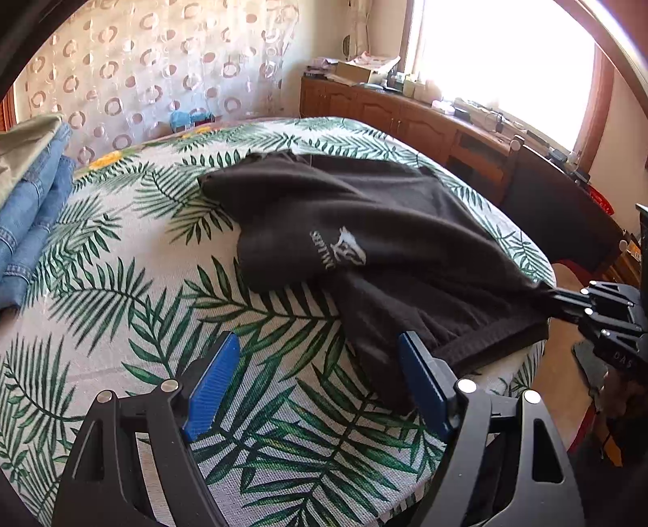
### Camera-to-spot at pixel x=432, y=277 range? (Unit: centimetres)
14.9

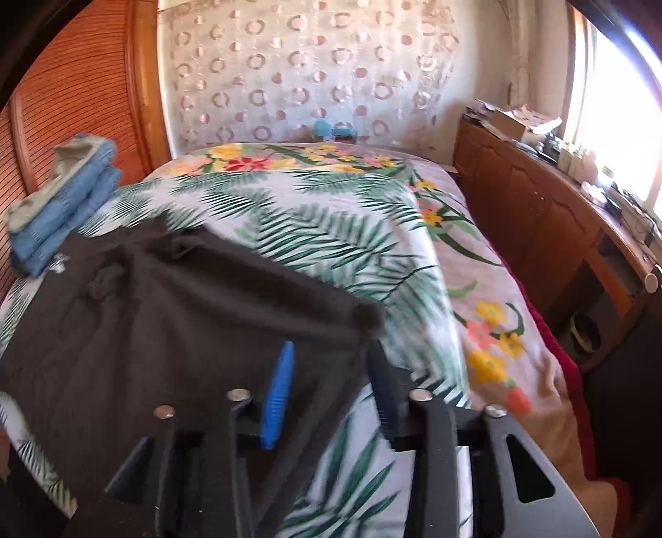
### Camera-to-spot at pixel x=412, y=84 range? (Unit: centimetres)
138.1

